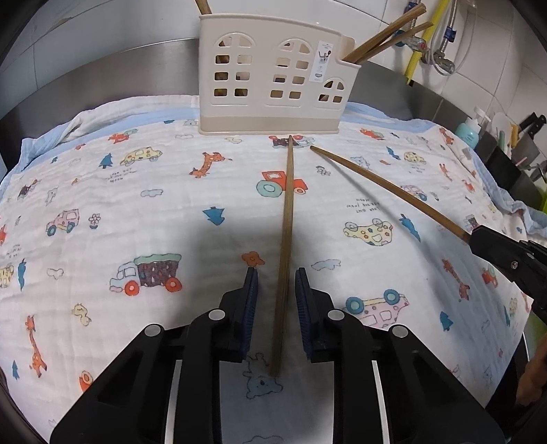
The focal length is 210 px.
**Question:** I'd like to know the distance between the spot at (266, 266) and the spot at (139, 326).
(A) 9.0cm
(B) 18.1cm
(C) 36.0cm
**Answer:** (A)

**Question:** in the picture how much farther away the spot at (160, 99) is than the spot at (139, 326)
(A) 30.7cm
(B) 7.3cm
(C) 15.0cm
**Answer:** (C)

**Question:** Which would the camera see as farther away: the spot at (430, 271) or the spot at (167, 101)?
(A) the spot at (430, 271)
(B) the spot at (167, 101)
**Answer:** (B)

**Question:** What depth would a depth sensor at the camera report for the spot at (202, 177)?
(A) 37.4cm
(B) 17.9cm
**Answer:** (B)

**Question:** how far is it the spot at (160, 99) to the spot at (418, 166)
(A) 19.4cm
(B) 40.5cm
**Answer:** (B)

